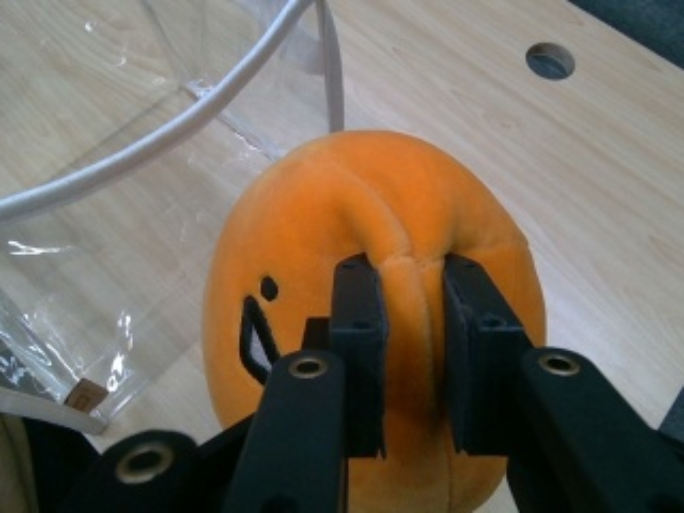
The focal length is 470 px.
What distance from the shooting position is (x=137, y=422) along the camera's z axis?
0.329m

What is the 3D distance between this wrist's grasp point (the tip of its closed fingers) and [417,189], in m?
0.023

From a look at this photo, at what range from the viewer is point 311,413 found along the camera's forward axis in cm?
6.1

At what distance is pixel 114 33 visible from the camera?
1.528ft

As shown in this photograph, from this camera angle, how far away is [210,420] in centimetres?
32.9

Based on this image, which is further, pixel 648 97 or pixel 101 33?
pixel 101 33

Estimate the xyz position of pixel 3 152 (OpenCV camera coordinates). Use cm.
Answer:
(-29.2, -9.0, 41.3)

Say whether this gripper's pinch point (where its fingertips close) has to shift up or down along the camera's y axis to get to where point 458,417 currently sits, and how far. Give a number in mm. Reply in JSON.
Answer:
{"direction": "down", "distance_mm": 22}

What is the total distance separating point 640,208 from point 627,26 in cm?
130.7

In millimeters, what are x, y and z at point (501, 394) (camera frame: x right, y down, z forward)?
(26, 23, 76)

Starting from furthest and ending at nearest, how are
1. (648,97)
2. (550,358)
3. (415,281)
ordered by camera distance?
(648,97) > (415,281) > (550,358)

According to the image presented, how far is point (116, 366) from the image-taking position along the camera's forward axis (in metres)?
0.344

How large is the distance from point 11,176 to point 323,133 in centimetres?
26.7

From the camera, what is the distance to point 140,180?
401 mm

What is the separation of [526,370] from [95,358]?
351mm

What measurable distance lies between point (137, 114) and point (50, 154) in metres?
0.081

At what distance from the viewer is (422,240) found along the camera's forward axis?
0.096 meters

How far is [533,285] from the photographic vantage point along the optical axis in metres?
0.135

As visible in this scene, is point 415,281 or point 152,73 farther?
point 152,73

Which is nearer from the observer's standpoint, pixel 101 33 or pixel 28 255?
pixel 28 255

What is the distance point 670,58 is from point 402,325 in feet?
5.399

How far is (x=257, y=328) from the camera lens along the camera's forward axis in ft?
0.456

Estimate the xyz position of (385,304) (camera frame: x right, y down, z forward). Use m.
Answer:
(0.008, 0.009, 0.085)

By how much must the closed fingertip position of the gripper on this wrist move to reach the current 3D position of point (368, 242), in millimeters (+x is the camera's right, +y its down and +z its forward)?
(-9, -9, -12)

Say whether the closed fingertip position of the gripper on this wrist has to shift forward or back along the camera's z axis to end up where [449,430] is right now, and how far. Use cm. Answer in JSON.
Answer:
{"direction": "back", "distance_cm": 2.0}

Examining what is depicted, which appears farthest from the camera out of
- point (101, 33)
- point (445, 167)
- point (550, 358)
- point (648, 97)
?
point (101, 33)

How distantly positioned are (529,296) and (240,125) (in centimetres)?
35.1
